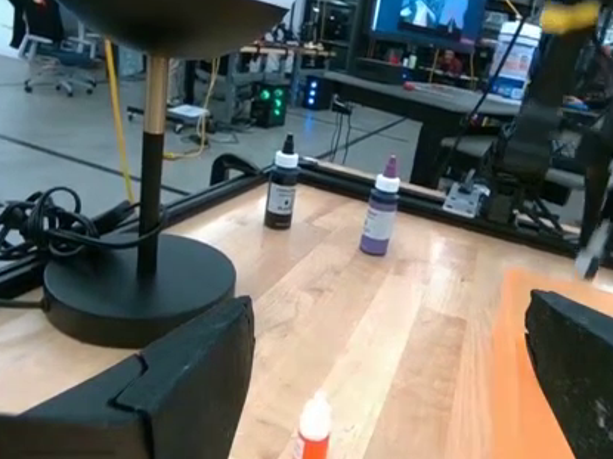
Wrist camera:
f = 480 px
So is point x=576, y=232 further from the camera than 70 in, would you say? Reply YES or NO.
Answer: NO.
Does the camera see point x=306, y=350 from a shorter distance than point x=242, y=114? Reply YES or NO.
Answer: YES.
What is the true 3D distance from point x=306, y=350 to point x=164, y=56 (inches)?
Answer: About 9.6 in.
Between point x=164, y=56 and point x=346, y=273, what's closest to the camera?
Answer: Point x=164, y=56.
Of point x=219, y=145 and point x=53, y=217, which lies nearer to the camera?
Answer: Point x=53, y=217.
